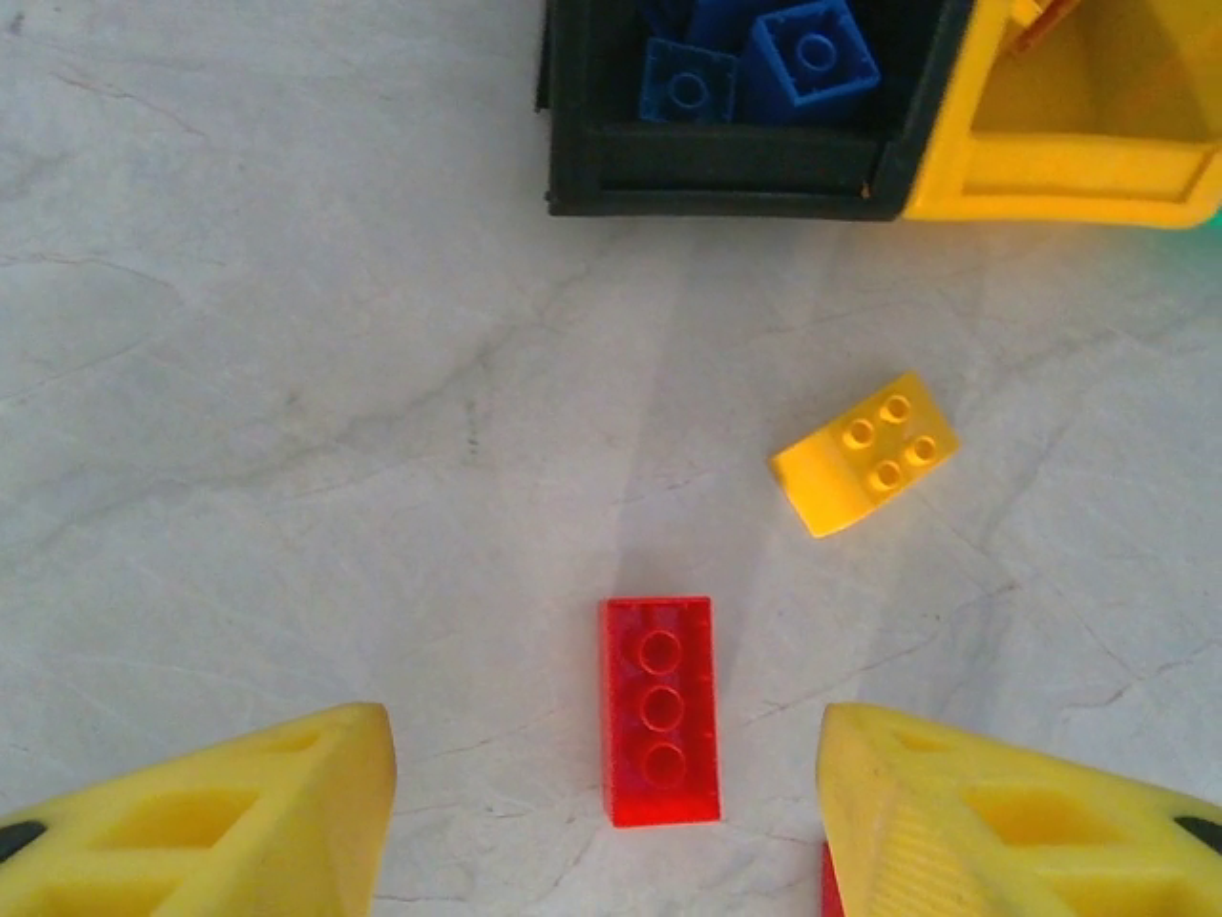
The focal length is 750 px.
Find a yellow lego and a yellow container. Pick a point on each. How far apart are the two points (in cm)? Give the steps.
Yellow lego: at (875, 449), depth: about 24.5 cm
Yellow container: at (1100, 119), depth: about 30.3 cm
Difference in the image plane: about 17.7 cm
Depth difference = 30.3 - 24.5 = 5.8 cm
Distance = sqrt(difference in the image plane^2 + depth difference^2) = sqrt(17.7^2 + 5.8^2) = 18.6 cm
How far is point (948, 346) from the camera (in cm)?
27.9
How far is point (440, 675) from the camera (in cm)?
23.1
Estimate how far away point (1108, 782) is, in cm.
6.9
